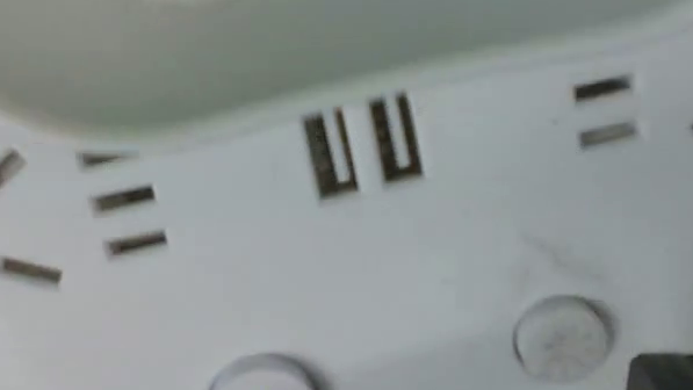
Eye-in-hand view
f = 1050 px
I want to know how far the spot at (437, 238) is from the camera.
5.8 inches

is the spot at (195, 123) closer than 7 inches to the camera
yes

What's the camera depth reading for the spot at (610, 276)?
6.0 inches

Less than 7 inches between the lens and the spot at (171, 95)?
yes

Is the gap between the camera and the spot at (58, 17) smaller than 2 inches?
no

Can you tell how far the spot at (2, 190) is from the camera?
5.4 inches

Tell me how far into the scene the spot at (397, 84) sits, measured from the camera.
3.2 inches

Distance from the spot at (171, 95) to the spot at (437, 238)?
2.6 inches

